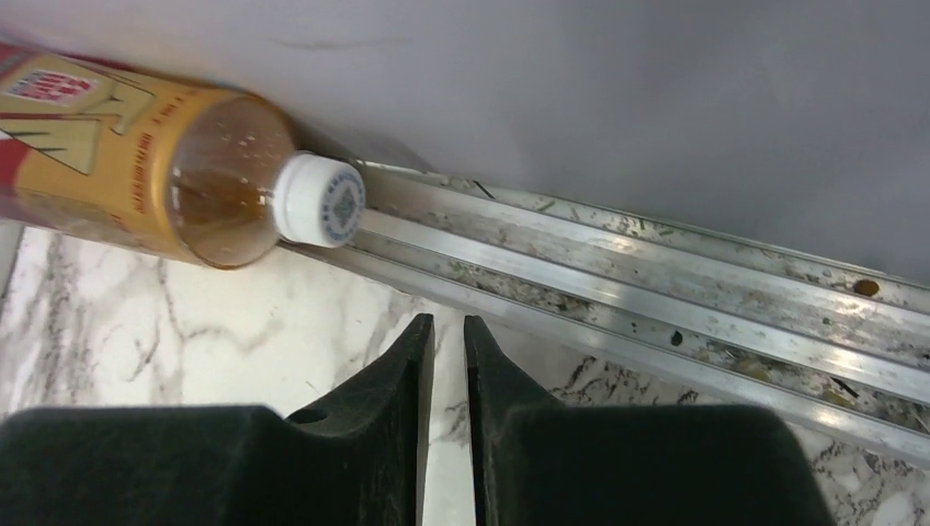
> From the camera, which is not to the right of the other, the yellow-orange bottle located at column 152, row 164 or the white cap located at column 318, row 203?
the yellow-orange bottle
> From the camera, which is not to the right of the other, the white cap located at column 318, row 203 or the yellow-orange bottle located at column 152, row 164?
the yellow-orange bottle
